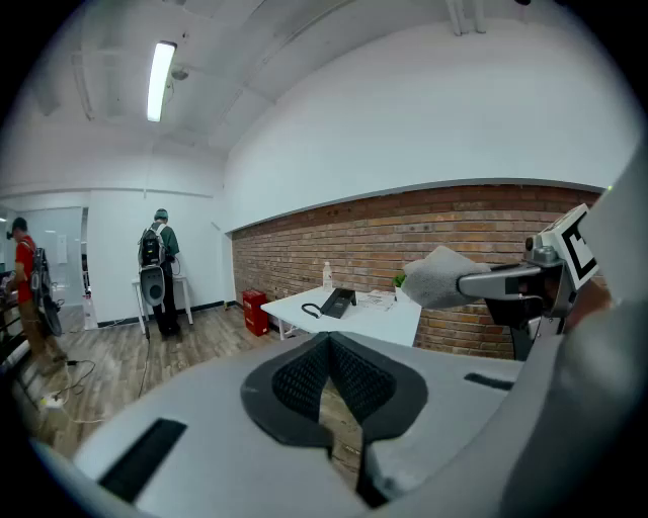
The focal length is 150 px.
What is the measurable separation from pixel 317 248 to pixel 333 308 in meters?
0.712

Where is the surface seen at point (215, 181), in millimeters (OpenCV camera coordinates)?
(-2181, -1514, 2443)

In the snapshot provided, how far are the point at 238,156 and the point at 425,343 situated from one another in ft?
11.364

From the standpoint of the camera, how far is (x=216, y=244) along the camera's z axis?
255.5 centimetres

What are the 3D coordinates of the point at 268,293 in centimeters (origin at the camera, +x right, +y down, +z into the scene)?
(-75.7, 47.8, 193.2)

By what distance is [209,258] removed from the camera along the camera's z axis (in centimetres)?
245.4

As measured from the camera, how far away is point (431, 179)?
2.175 ft

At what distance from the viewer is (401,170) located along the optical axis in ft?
2.473

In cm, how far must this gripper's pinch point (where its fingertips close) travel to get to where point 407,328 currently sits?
60.8

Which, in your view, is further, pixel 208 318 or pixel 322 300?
pixel 208 318

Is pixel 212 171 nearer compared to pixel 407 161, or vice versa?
pixel 407 161

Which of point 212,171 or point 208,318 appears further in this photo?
point 212,171

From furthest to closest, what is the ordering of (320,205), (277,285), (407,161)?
(277,285) > (320,205) > (407,161)

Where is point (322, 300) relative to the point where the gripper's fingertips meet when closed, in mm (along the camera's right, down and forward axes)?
(-29, 223, 849)

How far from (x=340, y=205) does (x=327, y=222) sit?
0.178 meters

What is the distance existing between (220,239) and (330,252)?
247.4 centimetres

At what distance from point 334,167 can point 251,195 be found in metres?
1.317

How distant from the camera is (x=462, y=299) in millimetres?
162

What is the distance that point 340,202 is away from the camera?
3.875ft

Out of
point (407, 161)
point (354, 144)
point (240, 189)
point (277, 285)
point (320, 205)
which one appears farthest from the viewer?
point (240, 189)

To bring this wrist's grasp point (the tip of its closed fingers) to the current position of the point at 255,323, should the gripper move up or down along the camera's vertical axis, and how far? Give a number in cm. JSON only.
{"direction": "down", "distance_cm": 76.8}

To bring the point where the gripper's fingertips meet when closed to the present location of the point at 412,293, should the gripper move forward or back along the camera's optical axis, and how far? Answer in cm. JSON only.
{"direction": "forward", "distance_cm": 10.1}

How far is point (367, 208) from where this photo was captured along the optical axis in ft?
3.447

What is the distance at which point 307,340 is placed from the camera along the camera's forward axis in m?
0.096

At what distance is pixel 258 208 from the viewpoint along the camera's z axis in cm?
170.6

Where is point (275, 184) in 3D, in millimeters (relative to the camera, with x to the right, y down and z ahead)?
(-523, -773, 1470)

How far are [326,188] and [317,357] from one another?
1.152m
